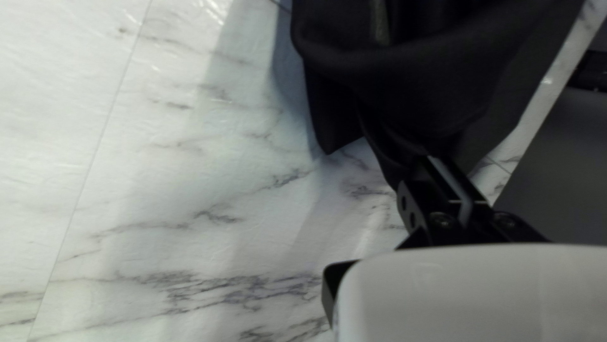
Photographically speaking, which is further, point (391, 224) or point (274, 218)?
point (391, 224)

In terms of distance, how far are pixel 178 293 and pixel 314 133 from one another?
141 millimetres

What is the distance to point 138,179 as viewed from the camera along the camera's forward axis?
177 millimetres

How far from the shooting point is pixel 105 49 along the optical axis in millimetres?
146

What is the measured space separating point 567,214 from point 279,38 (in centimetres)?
43.1

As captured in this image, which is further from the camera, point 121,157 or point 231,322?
point 231,322

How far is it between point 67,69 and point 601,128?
0.530 meters

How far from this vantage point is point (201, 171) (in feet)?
0.641

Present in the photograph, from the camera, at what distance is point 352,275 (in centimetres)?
7.7

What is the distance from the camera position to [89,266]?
181mm

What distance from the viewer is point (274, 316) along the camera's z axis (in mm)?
289

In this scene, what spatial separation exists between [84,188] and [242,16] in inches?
4.64

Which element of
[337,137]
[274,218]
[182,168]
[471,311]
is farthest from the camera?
[274,218]

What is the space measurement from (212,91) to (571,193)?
0.455m

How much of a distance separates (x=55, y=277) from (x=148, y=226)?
0.051 meters

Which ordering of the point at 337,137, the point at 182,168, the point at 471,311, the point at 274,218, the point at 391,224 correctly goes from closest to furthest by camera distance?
the point at 471,311
the point at 182,168
the point at 337,137
the point at 274,218
the point at 391,224

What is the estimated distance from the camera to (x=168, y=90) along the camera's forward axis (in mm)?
167

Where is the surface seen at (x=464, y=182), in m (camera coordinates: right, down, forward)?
(0.066, 0.004, 0.129)

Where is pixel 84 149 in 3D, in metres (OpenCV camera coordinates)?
(-0.099, -0.011, 0.158)

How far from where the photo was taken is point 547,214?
0.426m

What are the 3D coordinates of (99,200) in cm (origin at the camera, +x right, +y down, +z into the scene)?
(-10.0, 1.4, 17.1)

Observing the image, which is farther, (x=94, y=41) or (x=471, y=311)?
(x=94, y=41)

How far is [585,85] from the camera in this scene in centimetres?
41.5
